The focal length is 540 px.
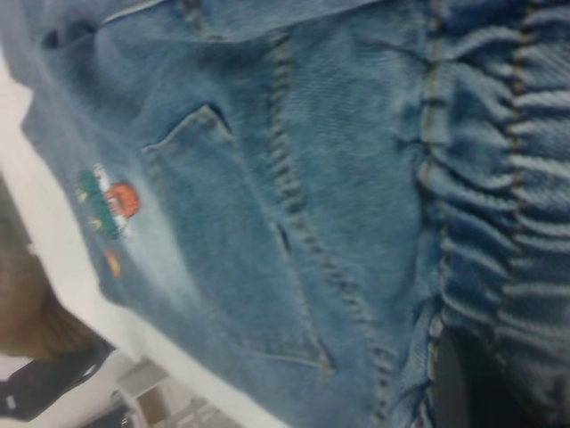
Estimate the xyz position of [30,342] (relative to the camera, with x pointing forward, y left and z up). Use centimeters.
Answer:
(213.7, 97.4, -48.6)

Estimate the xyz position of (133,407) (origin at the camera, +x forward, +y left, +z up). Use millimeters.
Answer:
(3293, 885, -1136)

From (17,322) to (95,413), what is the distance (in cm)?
155.6

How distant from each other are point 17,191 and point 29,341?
1.574 metres

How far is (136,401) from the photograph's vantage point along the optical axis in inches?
125.36

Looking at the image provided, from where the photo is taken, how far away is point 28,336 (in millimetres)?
2119

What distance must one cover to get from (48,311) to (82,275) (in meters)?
1.656

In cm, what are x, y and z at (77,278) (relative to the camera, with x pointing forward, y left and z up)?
(65.8, 24.5, -7.2)

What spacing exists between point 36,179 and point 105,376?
3.054m

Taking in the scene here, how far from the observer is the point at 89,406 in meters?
3.346

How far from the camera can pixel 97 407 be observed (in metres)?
3.382

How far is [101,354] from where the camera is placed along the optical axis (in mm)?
2267

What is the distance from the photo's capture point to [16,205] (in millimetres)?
826

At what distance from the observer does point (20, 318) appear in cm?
205.9

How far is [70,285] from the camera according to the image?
2.345 feet

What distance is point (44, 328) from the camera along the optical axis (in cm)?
213.5
